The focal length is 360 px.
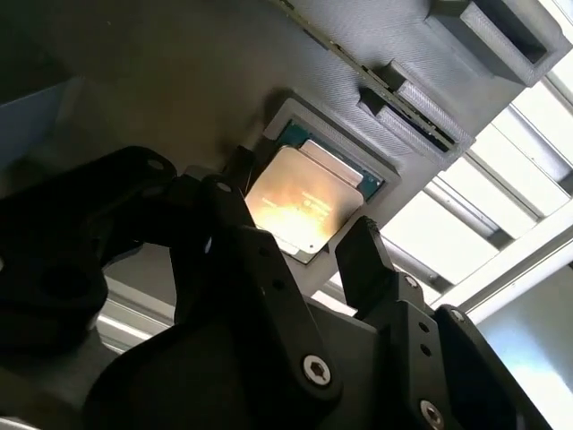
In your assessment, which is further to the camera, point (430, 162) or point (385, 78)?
point (430, 162)

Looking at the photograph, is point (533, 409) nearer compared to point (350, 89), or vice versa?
point (533, 409)

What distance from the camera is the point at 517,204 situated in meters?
0.17

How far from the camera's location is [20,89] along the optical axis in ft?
0.37

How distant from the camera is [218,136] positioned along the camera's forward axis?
0.481ft

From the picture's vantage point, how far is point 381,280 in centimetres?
12.2

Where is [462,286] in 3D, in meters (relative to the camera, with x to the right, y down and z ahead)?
(0.101, 0.041, 0.201)

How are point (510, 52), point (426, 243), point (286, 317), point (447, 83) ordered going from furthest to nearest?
point (426, 243) > point (447, 83) > point (510, 52) > point (286, 317)

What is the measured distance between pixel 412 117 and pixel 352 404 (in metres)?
0.09

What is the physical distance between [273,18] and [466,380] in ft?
0.42

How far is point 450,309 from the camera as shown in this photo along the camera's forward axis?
0.11m

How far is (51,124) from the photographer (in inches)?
5.47

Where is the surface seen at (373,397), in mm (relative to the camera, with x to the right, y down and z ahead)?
(18, 38, 72)

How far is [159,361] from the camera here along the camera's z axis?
0.198ft

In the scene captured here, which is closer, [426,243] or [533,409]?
[533,409]

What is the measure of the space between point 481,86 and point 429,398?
11.8 centimetres

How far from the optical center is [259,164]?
0.475 feet

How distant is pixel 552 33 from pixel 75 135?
0.17m

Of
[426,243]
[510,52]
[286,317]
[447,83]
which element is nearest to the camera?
[286,317]

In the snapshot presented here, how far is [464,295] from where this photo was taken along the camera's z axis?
205 millimetres

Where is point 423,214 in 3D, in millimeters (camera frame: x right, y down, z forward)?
(69, 0, 175)

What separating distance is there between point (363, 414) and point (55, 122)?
0.15m

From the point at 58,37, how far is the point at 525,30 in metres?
0.16
